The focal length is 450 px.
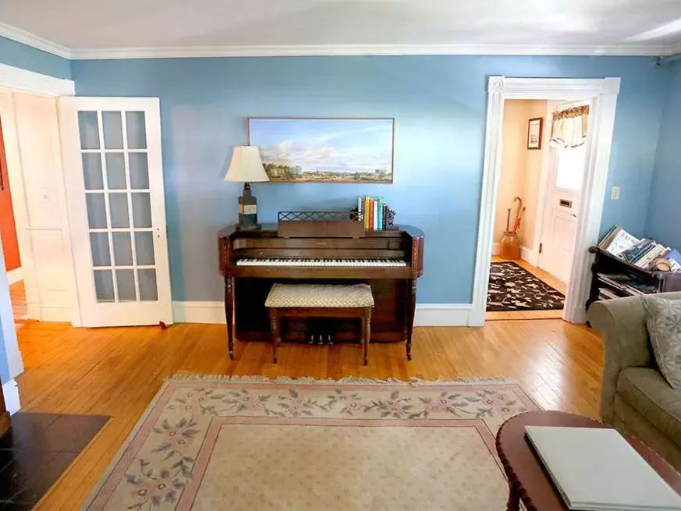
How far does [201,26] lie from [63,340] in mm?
2610

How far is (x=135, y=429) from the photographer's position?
7.91ft

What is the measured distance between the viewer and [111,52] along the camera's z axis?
3386 millimetres

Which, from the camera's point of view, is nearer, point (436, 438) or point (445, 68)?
point (436, 438)

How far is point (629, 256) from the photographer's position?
3517mm

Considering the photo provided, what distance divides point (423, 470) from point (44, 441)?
1.95m

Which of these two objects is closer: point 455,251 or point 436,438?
point 436,438

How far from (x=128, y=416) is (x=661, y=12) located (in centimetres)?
377

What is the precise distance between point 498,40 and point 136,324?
362 cm

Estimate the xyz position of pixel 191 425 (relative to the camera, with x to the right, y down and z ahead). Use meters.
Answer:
(-0.82, 0.94, 2.45)

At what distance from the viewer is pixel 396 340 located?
11.6ft

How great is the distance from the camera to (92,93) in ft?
11.5

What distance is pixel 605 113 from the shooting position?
3.55 meters

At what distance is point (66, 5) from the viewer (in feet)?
7.68

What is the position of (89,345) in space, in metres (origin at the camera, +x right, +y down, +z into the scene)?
(-1.96, 0.70, 3.46)

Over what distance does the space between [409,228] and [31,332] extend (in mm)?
3223

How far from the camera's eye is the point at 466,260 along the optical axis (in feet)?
12.5

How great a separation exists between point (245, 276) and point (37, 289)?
6.97 feet

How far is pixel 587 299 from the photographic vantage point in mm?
3935

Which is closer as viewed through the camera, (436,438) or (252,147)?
(436,438)

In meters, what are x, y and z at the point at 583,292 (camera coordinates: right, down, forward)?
(2.11, 0.33, 3.94)
